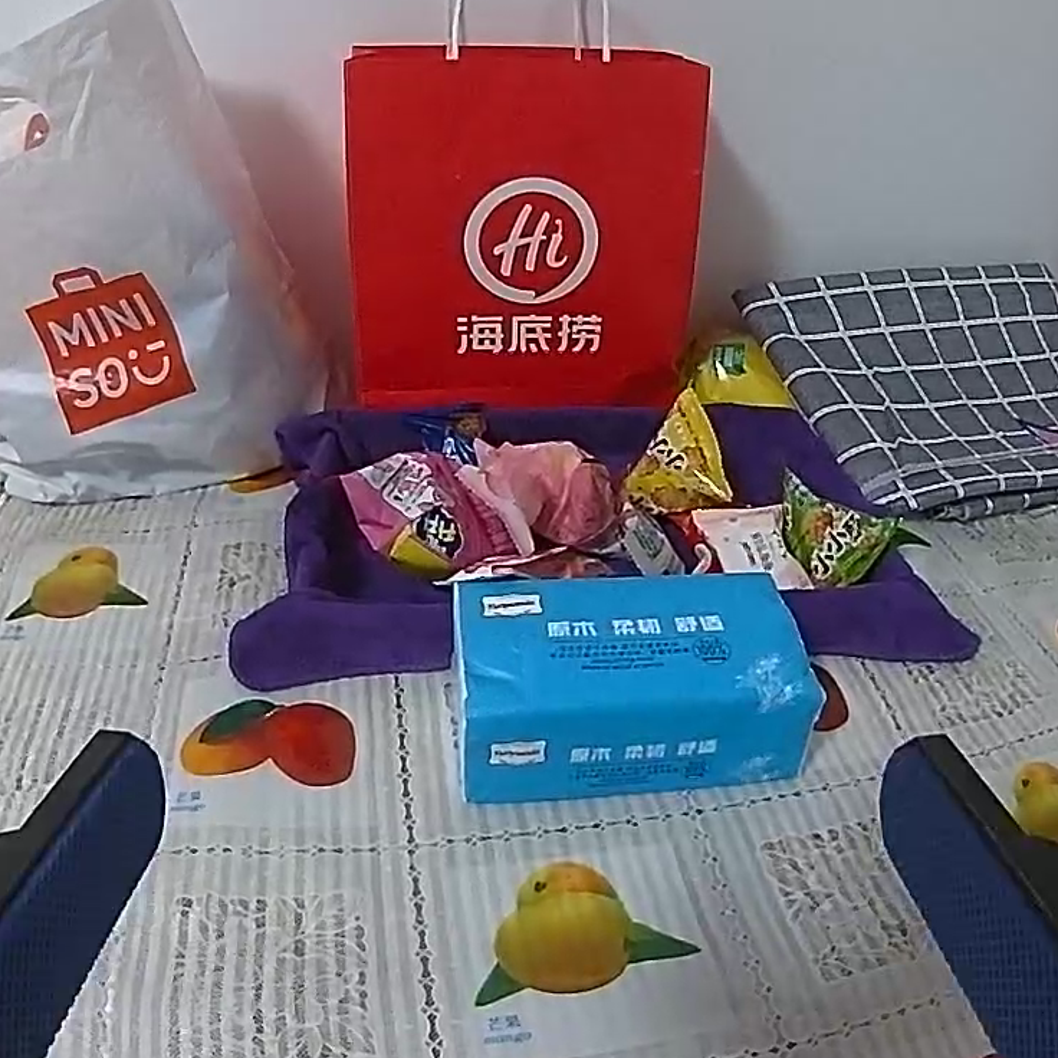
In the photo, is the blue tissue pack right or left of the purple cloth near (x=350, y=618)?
Right.
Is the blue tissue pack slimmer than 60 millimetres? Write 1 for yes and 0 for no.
0
